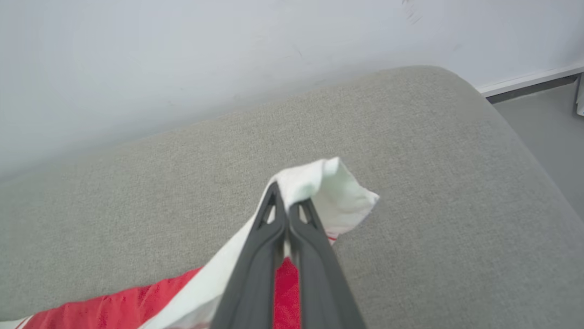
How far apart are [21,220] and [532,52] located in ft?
3.381

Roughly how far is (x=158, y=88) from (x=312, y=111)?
0.309m

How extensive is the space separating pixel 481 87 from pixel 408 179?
0.574 meters

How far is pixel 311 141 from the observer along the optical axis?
330 mm

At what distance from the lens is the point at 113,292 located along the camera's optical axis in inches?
10.30

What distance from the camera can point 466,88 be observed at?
1.171 feet

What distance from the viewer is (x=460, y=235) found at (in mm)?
246

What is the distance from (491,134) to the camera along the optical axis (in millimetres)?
308

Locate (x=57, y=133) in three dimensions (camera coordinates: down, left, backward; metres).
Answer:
(-0.064, 0.481, -0.514)

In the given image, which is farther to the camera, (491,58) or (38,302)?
(491,58)

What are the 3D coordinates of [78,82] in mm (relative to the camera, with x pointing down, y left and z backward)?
(-143, 370, -440)

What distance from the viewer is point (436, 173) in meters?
0.283

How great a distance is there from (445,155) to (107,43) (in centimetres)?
50.3

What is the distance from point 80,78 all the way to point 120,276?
36.2 cm

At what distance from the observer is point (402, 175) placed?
0.287 meters

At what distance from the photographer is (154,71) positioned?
0.455 m

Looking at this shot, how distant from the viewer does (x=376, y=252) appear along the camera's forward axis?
24.7cm

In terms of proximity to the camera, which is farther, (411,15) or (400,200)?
(411,15)

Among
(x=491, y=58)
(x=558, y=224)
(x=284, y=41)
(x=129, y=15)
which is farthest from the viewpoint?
(x=491, y=58)

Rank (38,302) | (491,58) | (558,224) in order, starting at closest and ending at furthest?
1. (558,224)
2. (38,302)
3. (491,58)

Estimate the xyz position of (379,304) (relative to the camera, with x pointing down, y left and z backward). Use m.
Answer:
(0.121, -0.075, -0.224)

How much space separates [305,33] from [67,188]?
1.460ft

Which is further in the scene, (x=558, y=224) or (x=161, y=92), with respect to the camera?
(x=161, y=92)
